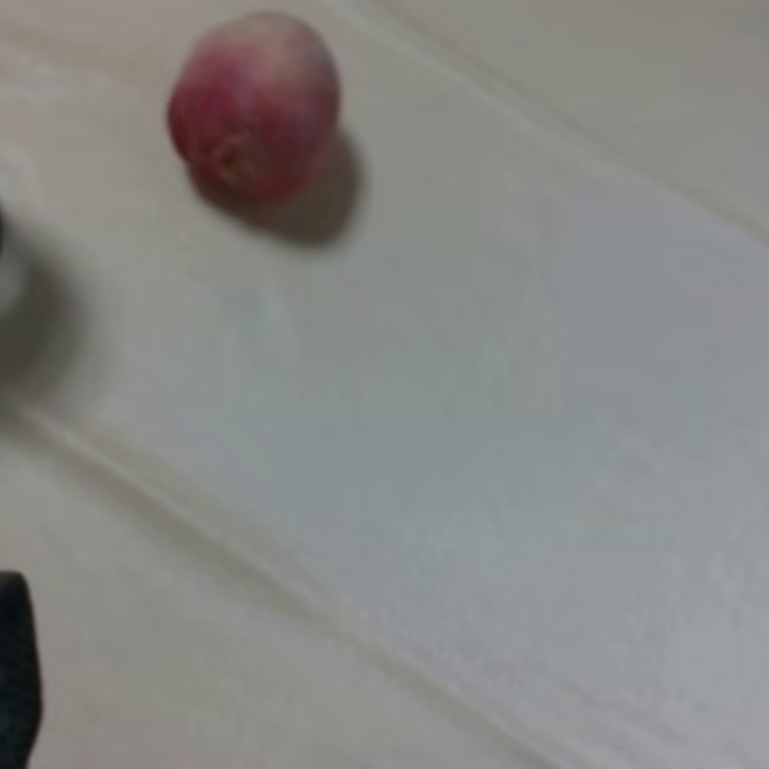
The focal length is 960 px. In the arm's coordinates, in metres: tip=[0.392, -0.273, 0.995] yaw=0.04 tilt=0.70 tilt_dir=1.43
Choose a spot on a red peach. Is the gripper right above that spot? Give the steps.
Red peach: at (257, 92)
Where the gripper would land: (276, 669)
Offset right in the picture: about -0.016 m
Offset up in the picture: about 0.209 m
Picture right, in the arm's axes = (cos(yaw), sin(yaw)) = (cos(0.04), sin(0.04)) = (0.999, 0.040)
Picture up, in the arm's axes = (-sin(yaw), cos(yaw)) = (-0.040, 0.999)
Move = offset right * picture right + offset up * picture up = -0.016 * (0.999, 0.040) + 0.209 * (-0.040, 0.999) = (-0.024, 0.208) m
Goal = tip + move = (0.392, -0.273) + (-0.024, 0.208) = (0.368, -0.065) m
Length of the move = sqrt((-0.024)^2 + 0.208^2) = 0.209 m
Lined up (within 0.02 m)? 0.209 >= 0.02, so no
